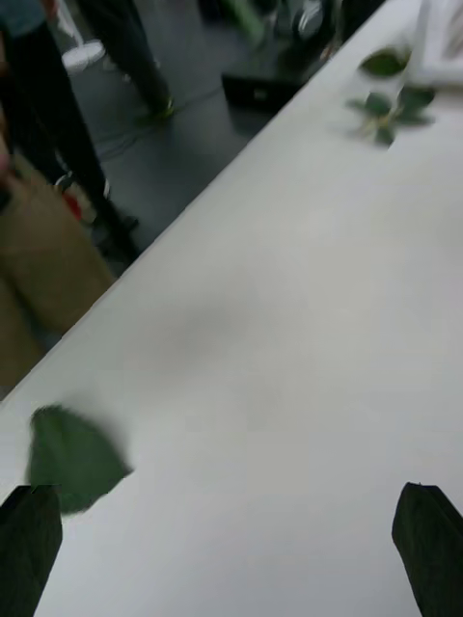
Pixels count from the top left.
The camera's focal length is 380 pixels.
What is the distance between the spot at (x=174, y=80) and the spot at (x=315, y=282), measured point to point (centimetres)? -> 285.9
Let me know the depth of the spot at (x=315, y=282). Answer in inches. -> 15.2
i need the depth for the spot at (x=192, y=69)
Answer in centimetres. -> 273.9
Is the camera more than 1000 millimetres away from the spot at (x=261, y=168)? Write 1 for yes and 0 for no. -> 0
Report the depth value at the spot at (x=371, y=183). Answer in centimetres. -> 45.5
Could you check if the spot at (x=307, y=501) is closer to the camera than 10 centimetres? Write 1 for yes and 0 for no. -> 0
